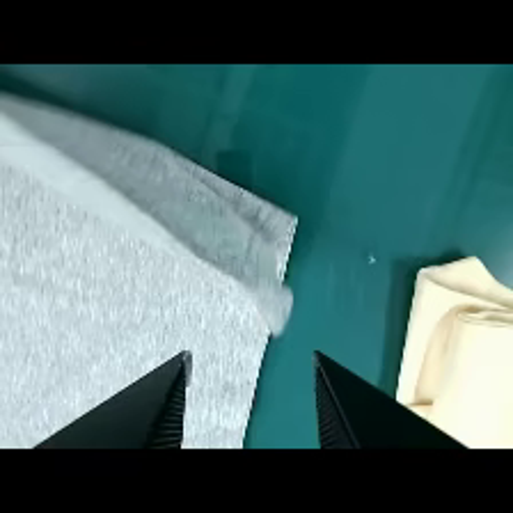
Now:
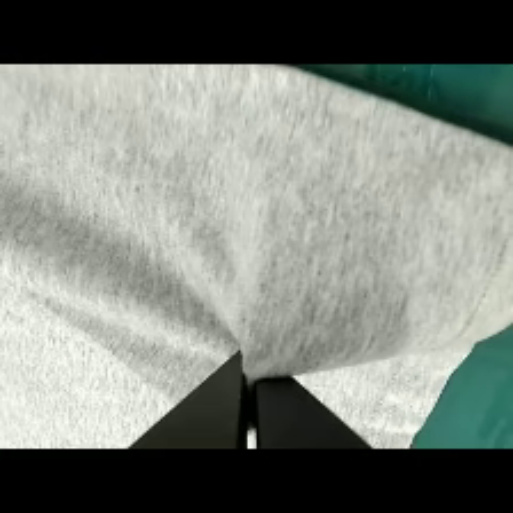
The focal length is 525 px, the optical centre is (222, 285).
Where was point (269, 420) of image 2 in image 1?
on the gripper
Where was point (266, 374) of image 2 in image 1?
on the gripper
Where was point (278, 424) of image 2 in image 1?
on the gripper
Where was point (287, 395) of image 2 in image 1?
on the gripper
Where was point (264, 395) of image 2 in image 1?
on the gripper
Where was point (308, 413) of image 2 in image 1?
on the gripper
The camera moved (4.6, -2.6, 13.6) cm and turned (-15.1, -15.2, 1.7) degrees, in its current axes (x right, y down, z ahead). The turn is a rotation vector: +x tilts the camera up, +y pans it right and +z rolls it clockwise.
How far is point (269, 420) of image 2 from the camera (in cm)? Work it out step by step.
Same point in image 1: it moves with the camera, so can't triangulate
Estimated depth ≈ 12.2 cm
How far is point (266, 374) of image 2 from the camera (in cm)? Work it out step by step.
Same point in image 1: it moves with the camera, so can't triangulate
Estimated depth ≈ 14.4 cm
